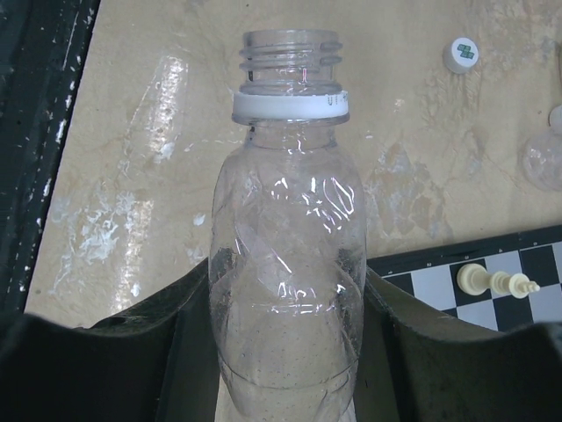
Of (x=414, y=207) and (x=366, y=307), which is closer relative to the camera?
(x=366, y=307)

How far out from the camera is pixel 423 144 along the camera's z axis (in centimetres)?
31.5

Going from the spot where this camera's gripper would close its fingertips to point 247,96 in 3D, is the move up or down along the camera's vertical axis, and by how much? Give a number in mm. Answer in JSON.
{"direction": "up", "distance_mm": 47}

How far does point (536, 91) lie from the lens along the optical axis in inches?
13.58

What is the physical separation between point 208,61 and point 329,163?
0.779 feet

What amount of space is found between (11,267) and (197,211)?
0.437 ft

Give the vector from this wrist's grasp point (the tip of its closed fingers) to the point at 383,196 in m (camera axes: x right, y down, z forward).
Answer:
(0.085, -0.035, 0.153)

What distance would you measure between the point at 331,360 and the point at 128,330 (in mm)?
52

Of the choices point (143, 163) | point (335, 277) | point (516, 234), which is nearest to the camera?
point (335, 277)

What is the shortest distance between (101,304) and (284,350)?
0.217 metres

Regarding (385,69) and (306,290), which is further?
(385,69)

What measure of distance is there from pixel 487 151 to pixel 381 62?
13.2cm

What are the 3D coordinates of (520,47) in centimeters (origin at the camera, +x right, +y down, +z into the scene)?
(23.6, -17.1, 34.6)

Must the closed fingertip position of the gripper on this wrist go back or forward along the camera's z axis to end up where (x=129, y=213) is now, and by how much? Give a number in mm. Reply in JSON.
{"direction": "forward", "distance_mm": 112}

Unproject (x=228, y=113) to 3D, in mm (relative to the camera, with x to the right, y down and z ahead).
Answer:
(-49, -84, 283)

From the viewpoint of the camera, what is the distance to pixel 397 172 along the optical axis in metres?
0.307

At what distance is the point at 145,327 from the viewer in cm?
6.9

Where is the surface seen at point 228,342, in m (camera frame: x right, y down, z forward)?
(-0.016, 0.034, 0.092)

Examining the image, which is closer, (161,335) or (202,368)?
(161,335)

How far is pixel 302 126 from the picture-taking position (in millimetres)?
84

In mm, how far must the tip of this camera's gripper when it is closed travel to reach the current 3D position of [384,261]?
150

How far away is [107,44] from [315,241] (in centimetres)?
27.5

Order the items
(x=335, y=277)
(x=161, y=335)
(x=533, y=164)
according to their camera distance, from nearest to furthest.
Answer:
1. (x=161, y=335)
2. (x=335, y=277)
3. (x=533, y=164)

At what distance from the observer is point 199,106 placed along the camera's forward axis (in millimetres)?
279

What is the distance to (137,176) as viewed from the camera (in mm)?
265

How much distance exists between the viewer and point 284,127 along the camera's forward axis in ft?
0.274

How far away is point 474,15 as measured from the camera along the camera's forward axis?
1.110 feet
